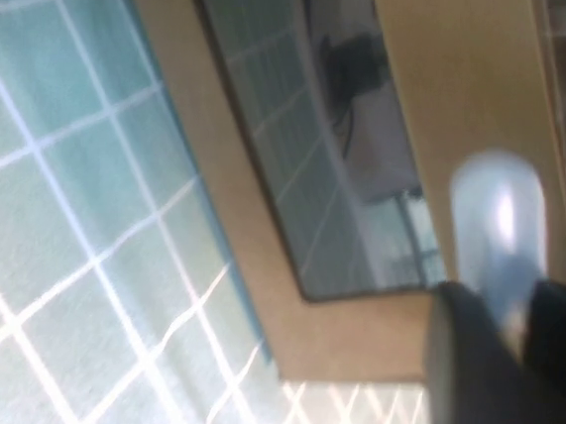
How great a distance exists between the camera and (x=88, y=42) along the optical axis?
0.259 metres

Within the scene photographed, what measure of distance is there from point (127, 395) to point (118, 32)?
16.1 cm

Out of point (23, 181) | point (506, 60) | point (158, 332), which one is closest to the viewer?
point (506, 60)

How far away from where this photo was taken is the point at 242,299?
1.065ft

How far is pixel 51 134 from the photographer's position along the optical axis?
233mm

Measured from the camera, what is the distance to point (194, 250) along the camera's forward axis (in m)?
0.297

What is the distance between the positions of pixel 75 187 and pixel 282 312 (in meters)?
0.121

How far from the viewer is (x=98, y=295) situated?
241mm

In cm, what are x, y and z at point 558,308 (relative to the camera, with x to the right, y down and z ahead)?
(4.8, 1.7, 10.6)

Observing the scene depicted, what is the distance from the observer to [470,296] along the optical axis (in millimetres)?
107

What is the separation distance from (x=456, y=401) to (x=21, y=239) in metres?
0.182

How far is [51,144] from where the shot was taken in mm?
233

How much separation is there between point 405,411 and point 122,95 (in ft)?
1.200

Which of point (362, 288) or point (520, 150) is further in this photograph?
point (362, 288)

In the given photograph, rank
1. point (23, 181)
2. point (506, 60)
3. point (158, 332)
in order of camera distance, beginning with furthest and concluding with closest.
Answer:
point (158, 332)
point (23, 181)
point (506, 60)

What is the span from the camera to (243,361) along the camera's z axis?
1.043ft

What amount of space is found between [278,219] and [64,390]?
0.116 meters

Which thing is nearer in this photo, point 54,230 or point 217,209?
point 54,230

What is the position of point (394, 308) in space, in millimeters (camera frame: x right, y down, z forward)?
(50, 44, 272)

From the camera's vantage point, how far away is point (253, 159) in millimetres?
271

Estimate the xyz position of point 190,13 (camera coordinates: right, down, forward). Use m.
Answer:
(-0.039, -0.083, 0.251)

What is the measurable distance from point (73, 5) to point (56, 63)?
0.031m
